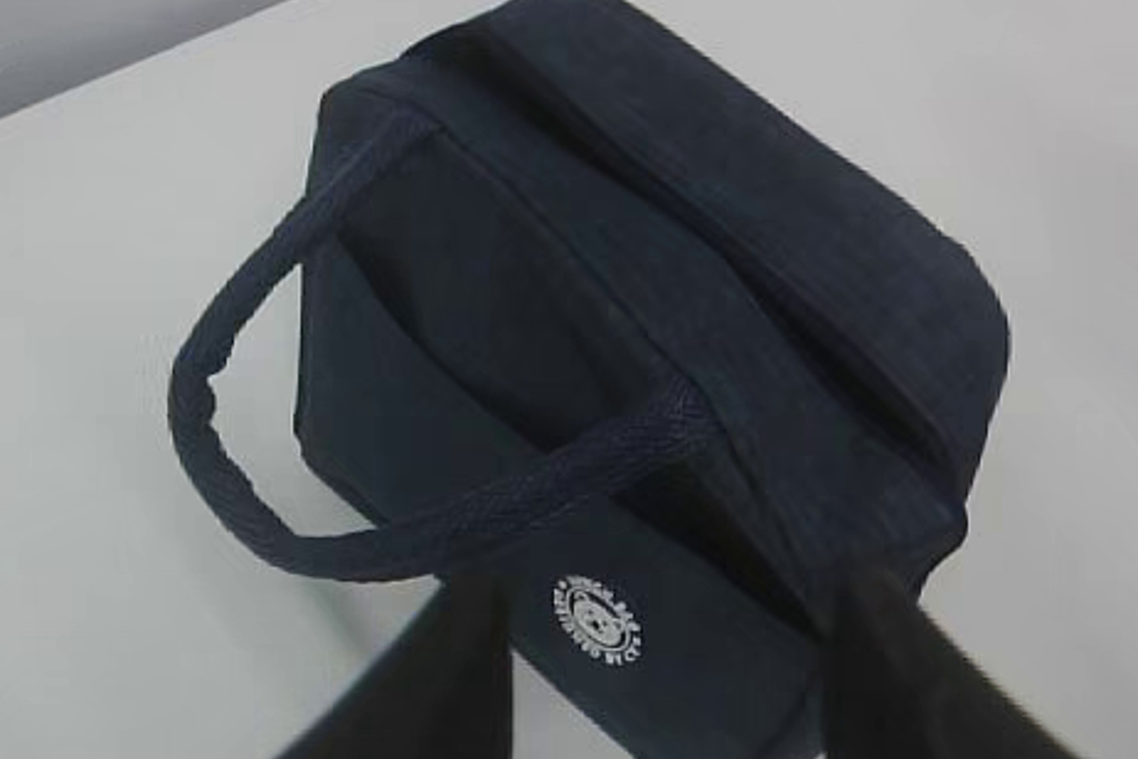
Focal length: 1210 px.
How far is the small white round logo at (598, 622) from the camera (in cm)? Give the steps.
Actual size ~ 3.4 cm
Endpoints: (558, 582), (635, 658)
Size in the image = sqrt((635 - 558)**2 + (658 - 582)**2) = 108 px
Depth = focal length * actual size / size in the image = 1210 * 3.4 / 108 = 38.1 cm
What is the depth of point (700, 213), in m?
0.34
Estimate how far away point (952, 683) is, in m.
0.09
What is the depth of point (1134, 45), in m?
0.68
